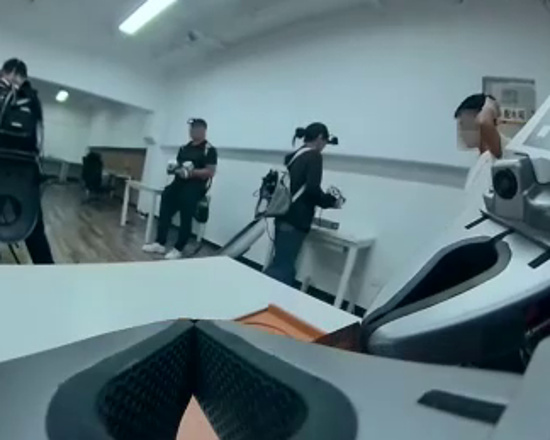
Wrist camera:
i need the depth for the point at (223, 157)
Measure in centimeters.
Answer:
347.0 centimeters
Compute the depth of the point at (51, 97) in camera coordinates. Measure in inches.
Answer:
143.7 inches
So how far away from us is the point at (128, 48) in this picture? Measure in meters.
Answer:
3.274 meters
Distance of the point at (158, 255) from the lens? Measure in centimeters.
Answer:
264.5 centimeters
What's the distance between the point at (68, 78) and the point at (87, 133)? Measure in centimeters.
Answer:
222.3 centimeters
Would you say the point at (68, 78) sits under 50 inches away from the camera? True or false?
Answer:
False
